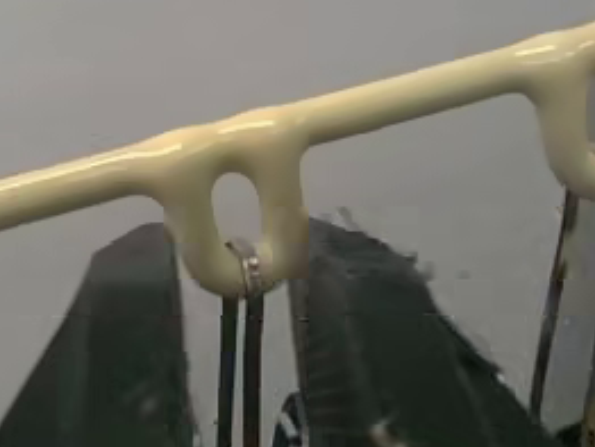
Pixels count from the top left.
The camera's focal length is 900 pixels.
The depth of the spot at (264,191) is 10.0 centimeters.
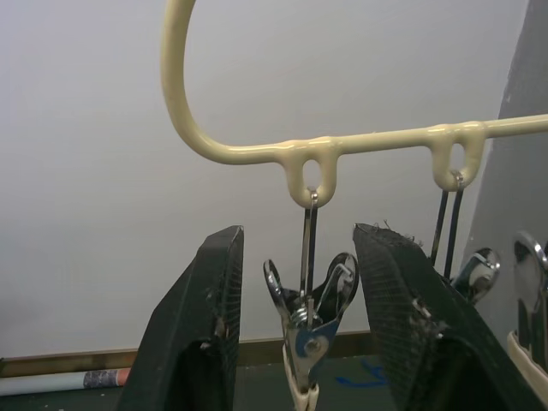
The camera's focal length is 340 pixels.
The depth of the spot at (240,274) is 9.1 centimeters.
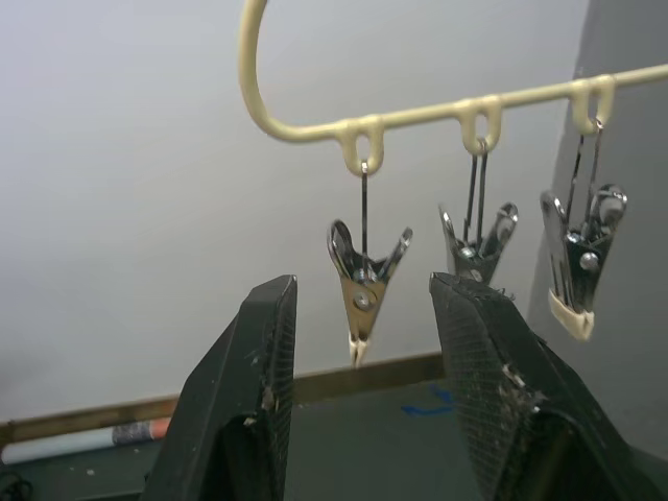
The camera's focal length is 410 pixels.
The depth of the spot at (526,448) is 6.1 centimeters.
